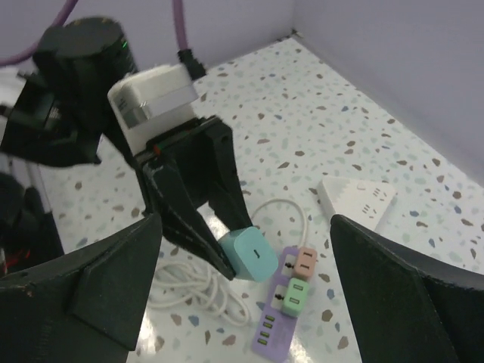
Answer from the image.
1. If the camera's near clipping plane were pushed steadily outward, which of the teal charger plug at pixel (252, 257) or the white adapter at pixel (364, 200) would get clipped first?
the teal charger plug
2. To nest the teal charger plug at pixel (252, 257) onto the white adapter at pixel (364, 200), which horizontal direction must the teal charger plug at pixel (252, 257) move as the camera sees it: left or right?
right
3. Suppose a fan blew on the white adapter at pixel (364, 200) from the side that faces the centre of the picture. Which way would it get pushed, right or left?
right
